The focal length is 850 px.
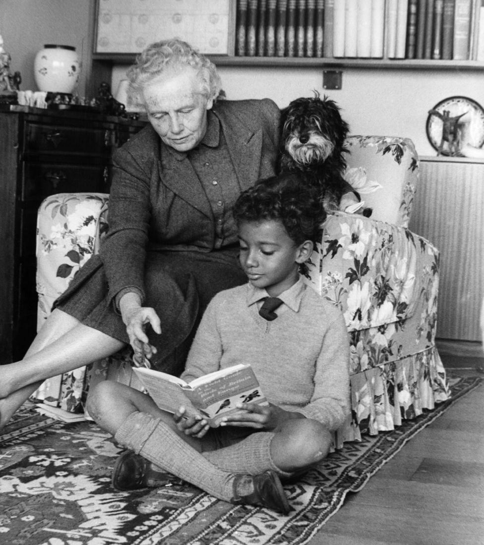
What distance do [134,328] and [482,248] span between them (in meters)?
2.16

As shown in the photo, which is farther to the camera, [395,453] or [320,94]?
[320,94]

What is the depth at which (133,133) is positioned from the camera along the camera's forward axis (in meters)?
3.43

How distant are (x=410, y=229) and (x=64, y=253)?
174cm

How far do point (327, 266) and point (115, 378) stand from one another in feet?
2.09

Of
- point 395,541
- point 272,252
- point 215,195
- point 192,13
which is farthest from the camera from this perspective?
point 192,13

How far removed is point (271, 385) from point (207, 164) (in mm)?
647

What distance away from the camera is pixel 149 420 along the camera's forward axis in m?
1.73

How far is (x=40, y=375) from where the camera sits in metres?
1.92

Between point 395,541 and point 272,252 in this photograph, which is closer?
point 395,541

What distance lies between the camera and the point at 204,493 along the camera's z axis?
172cm

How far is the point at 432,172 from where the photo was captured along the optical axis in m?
3.48

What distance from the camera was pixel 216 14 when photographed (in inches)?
145

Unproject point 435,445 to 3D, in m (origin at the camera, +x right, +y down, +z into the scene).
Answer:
(0.50, 0.45, 2.20)

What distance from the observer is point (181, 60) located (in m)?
2.06

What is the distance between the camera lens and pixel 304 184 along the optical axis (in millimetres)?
1946

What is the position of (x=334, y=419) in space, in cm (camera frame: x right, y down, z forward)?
(19, 30, 173)

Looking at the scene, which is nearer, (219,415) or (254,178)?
(219,415)

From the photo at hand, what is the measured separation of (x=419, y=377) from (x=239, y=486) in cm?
104

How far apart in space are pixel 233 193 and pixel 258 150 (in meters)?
0.15

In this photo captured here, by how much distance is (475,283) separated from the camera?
3484 mm

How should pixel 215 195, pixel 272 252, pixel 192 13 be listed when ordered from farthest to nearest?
pixel 192 13 → pixel 215 195 → pixel 272 252

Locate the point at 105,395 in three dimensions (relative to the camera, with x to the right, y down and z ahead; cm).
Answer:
(-28, 26, 177)
